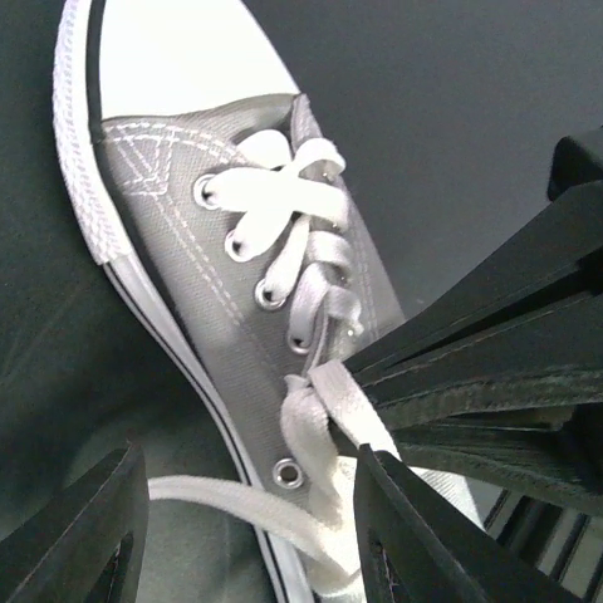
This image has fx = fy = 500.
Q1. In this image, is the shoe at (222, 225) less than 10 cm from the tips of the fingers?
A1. yes

